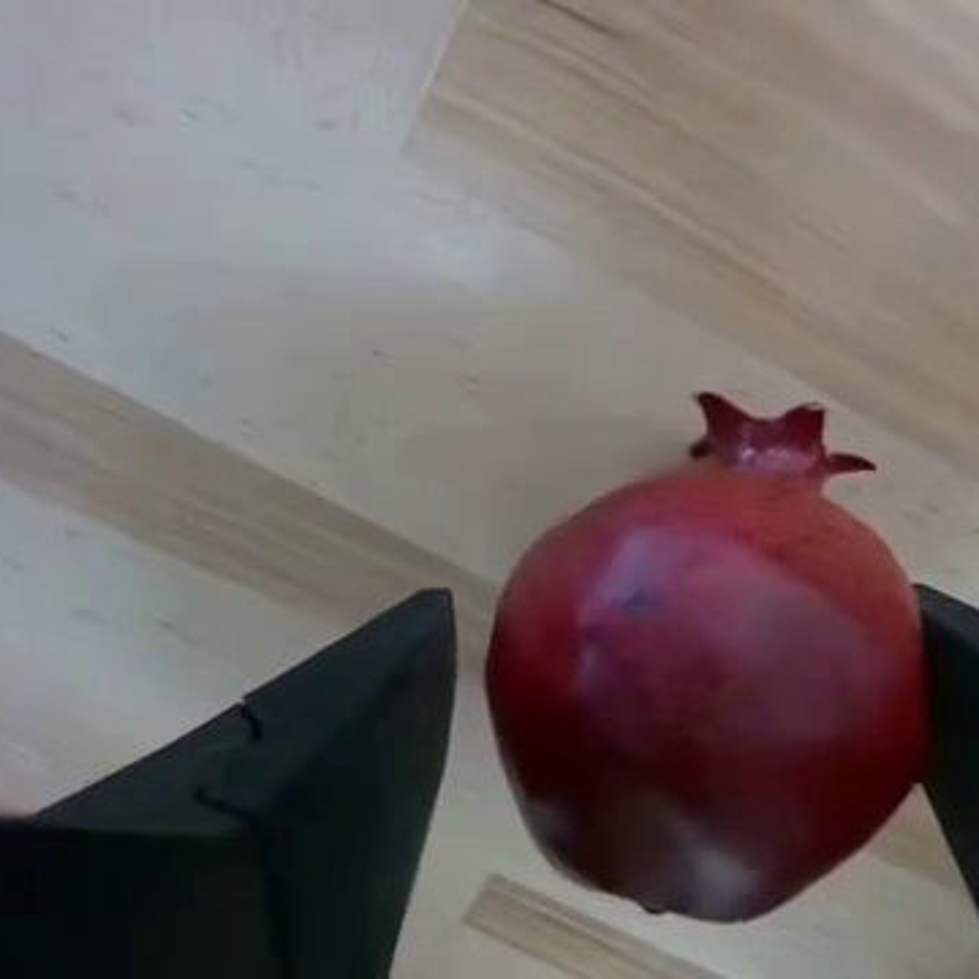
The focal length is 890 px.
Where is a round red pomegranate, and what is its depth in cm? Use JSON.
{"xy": [705, 683], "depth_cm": 7.7}
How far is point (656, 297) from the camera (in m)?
0.103
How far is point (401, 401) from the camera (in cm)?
10.9
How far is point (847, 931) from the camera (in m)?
0.129
